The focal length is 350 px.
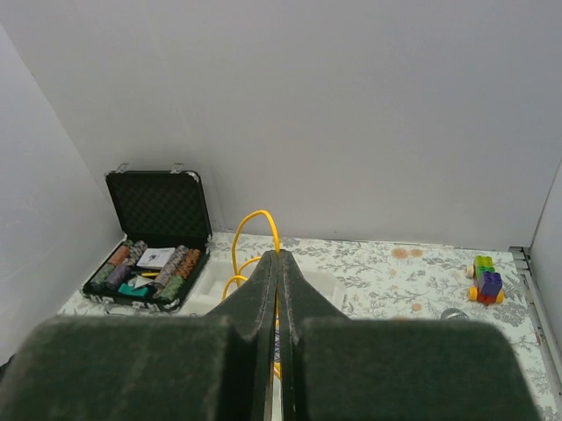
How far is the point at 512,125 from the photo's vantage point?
2.153 ft

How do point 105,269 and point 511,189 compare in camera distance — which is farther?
point 105,269

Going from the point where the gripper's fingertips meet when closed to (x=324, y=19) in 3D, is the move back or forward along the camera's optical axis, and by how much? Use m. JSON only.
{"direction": "forward", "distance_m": 0.484}

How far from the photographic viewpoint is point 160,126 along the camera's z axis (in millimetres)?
886

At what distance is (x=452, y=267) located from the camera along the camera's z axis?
798 millimetres

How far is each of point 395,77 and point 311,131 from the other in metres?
0.207

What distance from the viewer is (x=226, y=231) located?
3.436 ft

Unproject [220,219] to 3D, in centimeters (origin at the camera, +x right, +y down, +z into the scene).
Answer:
(-18.2, 1.6, 103.9)

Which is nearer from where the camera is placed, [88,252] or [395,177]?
[395,177]

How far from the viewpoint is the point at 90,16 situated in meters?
0.750

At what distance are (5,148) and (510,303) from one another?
1192mm

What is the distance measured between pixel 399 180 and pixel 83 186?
0.899 metres

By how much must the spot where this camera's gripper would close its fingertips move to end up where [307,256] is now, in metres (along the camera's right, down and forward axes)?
(0.071, 0.092, 0.760)

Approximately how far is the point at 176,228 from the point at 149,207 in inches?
3.89

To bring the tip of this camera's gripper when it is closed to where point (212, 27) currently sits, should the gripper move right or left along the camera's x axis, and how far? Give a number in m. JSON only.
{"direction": "left", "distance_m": 0.140}

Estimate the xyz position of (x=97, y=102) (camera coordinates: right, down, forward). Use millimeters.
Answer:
(-476, -292, 888)

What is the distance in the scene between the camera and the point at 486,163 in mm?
715

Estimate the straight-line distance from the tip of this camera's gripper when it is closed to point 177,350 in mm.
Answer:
118

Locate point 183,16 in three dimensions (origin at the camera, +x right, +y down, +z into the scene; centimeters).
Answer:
(-20.0, -40.5, 69.7)

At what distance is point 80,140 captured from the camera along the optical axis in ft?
3.240

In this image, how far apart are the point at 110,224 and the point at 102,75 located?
49.5 cm

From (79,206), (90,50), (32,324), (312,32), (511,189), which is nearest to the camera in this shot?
(312,32)

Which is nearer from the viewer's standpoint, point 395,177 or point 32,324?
point 395,177

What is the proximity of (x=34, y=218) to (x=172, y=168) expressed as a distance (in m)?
0.383

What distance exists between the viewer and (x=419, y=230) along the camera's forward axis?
86.6 centimetres

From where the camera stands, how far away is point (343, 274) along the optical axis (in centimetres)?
84.0

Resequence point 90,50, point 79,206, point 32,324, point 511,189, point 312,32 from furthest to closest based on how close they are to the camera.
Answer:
point 79,206 > point 32,324 > point 90,50 > point 511,189 > point 312,32
